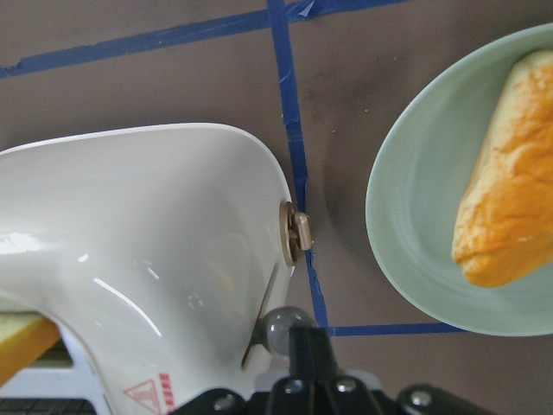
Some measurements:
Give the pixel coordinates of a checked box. I can't see the checked box here.
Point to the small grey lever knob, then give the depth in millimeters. column 280, row 330, 159 millimeters
